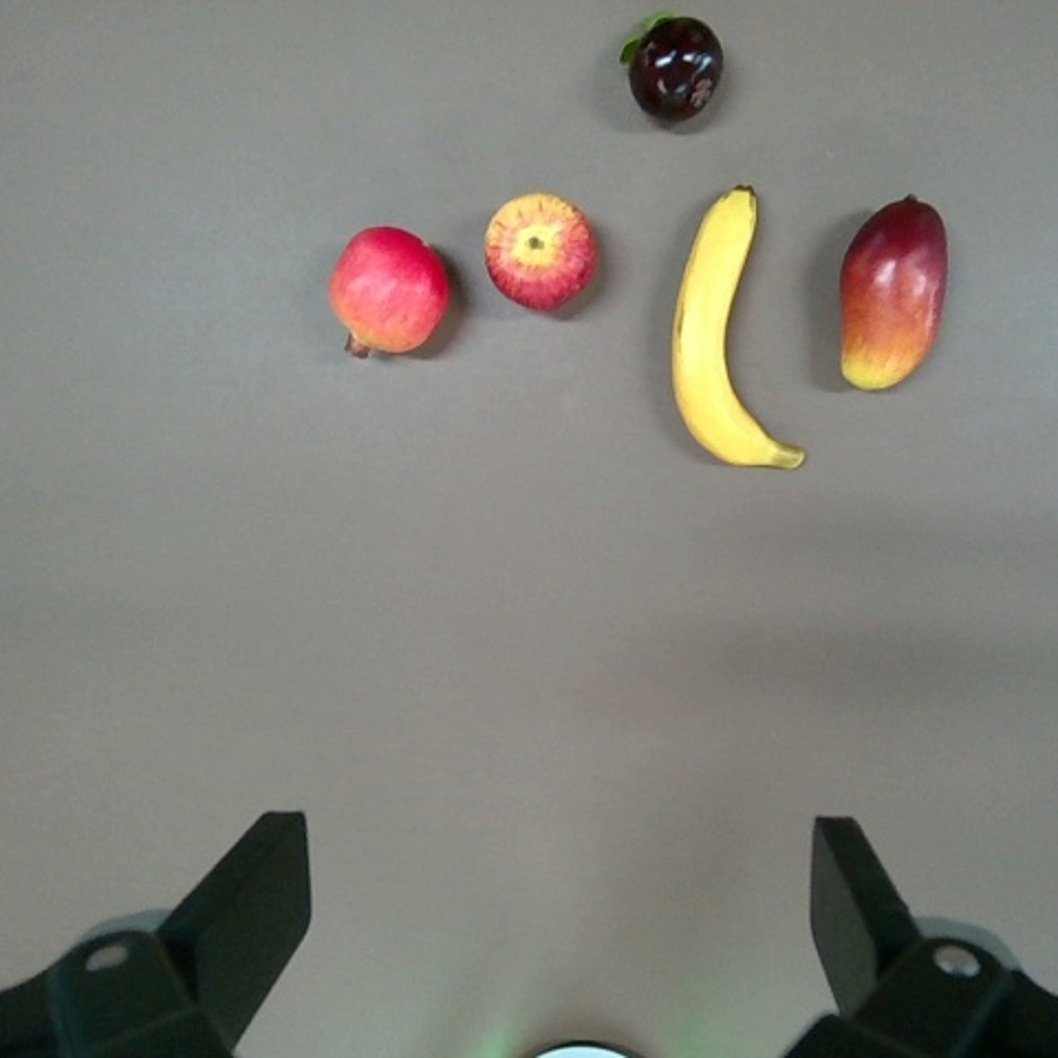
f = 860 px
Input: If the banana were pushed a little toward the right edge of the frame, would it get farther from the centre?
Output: Yes
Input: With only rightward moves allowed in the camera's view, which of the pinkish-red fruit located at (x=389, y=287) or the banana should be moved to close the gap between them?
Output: The pinkish-red fruit
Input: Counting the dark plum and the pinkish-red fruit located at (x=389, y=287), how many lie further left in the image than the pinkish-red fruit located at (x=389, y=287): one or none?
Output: None
